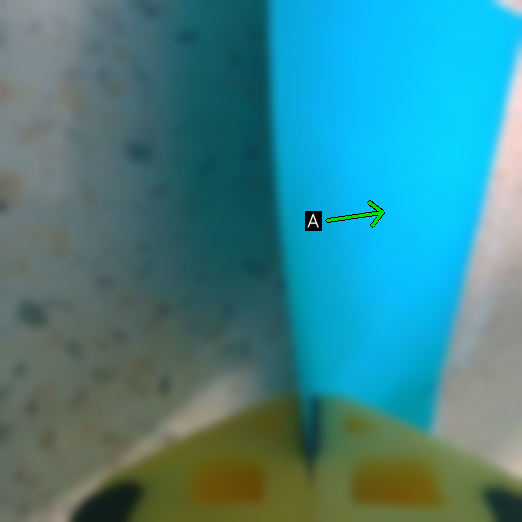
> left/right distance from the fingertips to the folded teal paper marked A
It's 0.6 inches right.
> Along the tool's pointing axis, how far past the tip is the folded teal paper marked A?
1.4 inches more.
